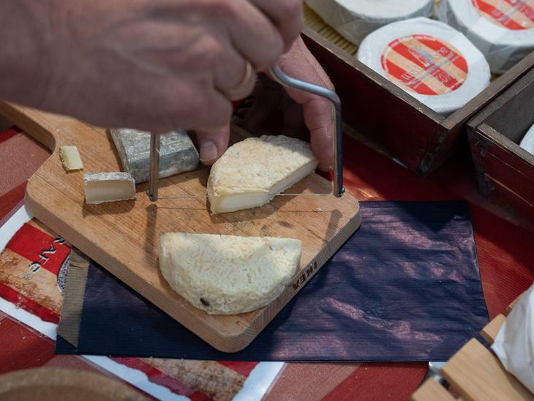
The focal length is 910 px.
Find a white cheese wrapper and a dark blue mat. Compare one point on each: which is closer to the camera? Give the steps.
White cheese wrapper: pixel (427, 62), depth ~ 72.0 cm
Dark blue mat: pixel (336, 306), depth ~ 64.1 cm
Compare the depths: 64.1 < 72.0
Answer: dark blue mat
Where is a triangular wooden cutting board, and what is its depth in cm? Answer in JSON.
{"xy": [148, 220], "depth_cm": 65.2}
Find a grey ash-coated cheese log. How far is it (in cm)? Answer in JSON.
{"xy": [169, 153], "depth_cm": 65.9}
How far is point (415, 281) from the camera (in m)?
0.66
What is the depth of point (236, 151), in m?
0.67
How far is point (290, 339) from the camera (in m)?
0.62
